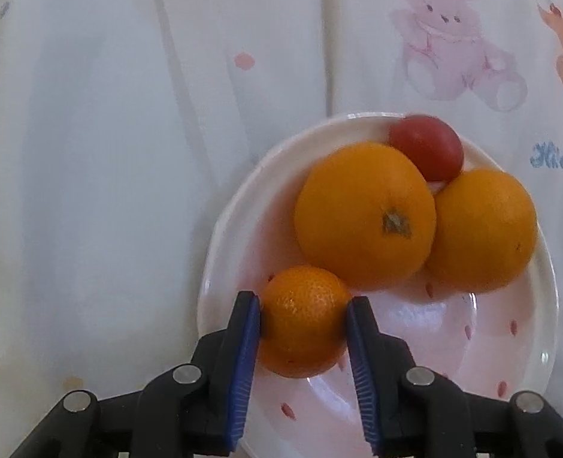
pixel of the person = person not found
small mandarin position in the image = (303, 320)
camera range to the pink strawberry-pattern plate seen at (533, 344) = 171 millimeters
